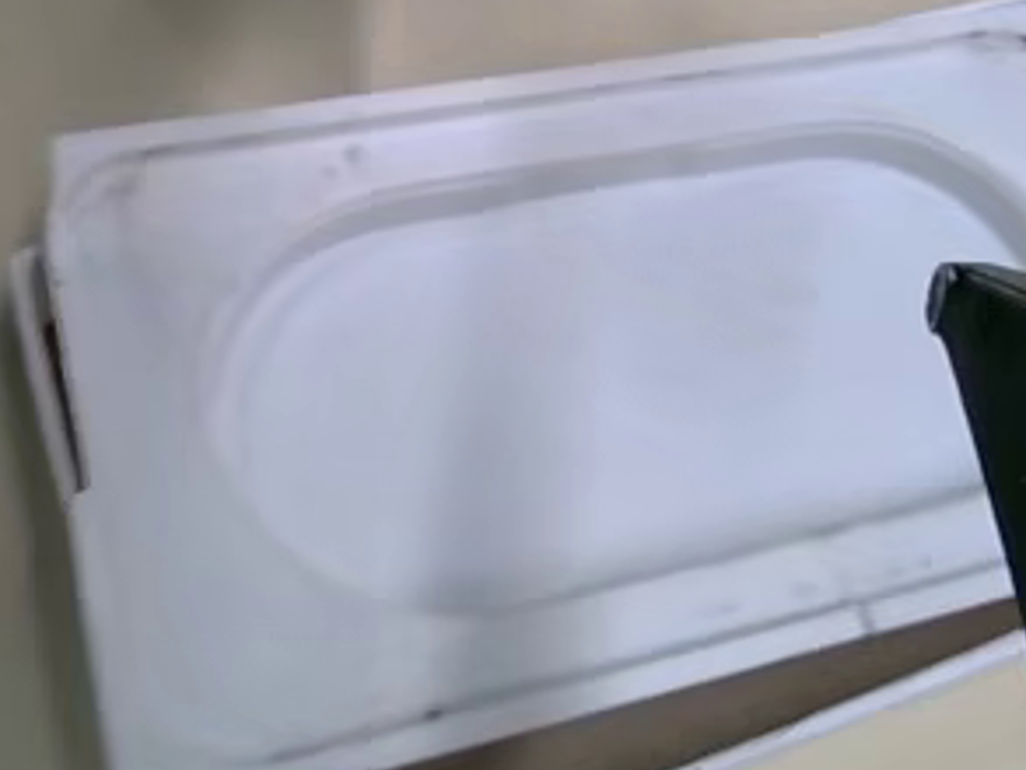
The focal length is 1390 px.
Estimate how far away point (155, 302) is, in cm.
18.3
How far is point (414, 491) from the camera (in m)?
0.179
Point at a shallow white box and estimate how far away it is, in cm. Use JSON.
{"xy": [505, 407], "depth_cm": 18.6}
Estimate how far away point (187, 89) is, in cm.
21.3
